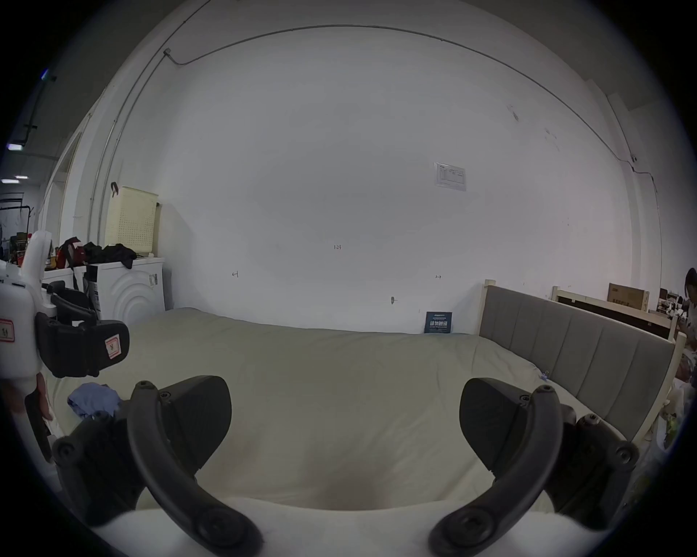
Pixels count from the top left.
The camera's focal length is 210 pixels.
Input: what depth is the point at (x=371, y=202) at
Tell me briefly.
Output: Close to 44.1 in.
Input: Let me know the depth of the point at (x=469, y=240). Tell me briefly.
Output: 44.5 in or so.
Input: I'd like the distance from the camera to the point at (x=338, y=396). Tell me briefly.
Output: Roughly 21.6 in from the viewpoint.
